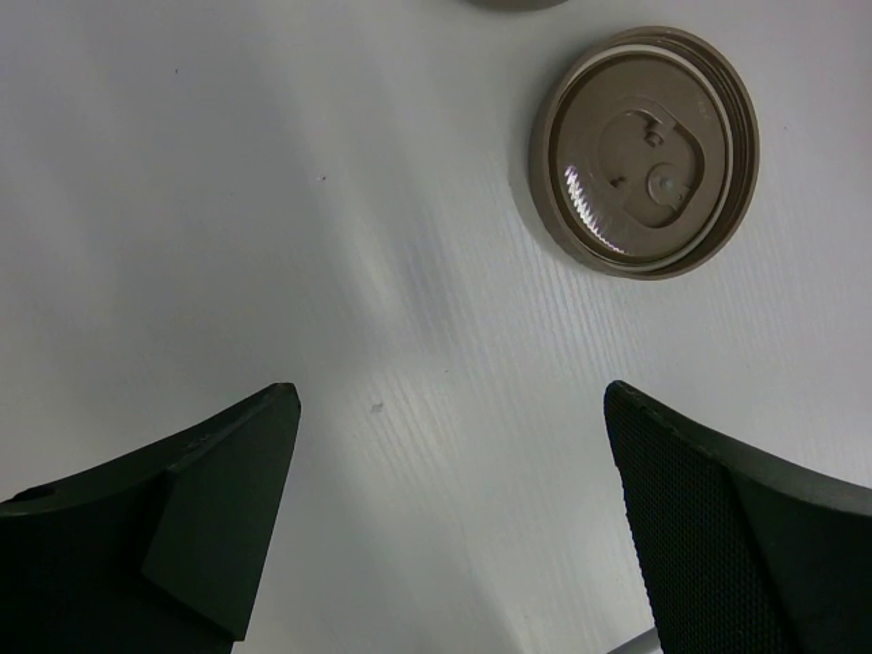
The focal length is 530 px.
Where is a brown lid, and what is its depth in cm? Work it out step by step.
Location: (643, 146)
Edge pixels: (637, 276), (652, 27)
Size in the image = sqrt((652 - 637)**2 + (276 - 27)**2) = 249 px
Physical size ~ 11.6 cm
Distance from the camera = focal length * physical size / size in the image = 530 * 11.6 / 249 = 24.7 cm
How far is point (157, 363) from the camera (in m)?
0.22
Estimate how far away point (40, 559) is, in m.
0.06
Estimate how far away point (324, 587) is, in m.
0.26
